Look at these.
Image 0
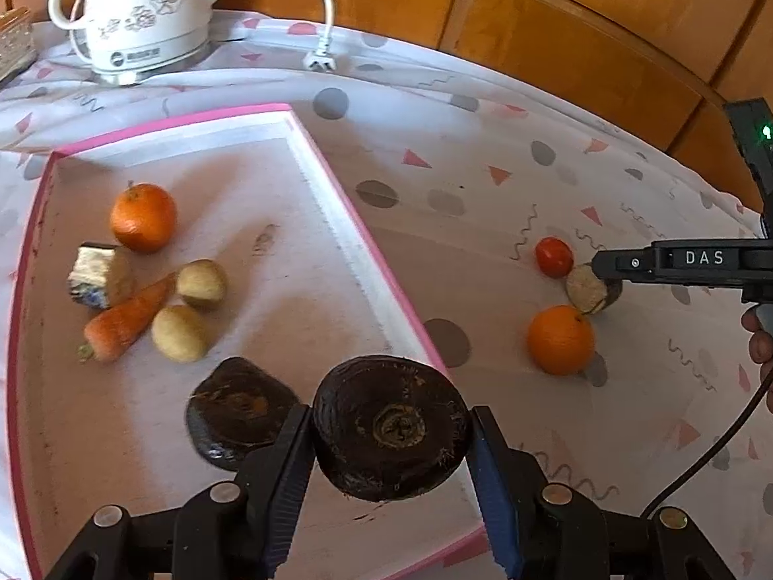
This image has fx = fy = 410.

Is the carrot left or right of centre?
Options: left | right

left

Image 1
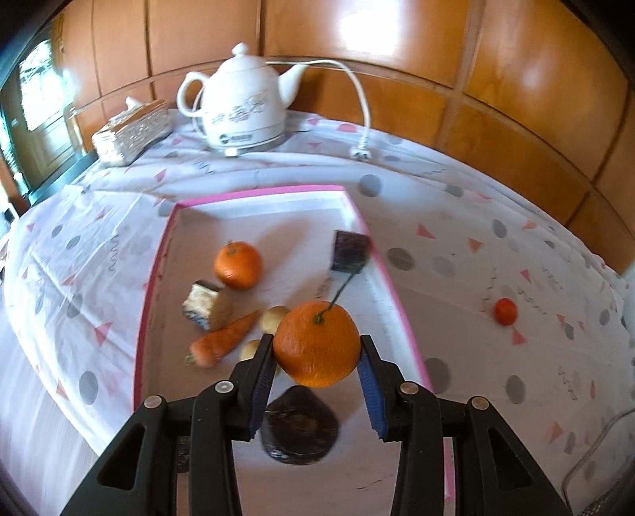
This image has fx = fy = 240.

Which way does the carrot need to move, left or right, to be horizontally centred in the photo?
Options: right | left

right

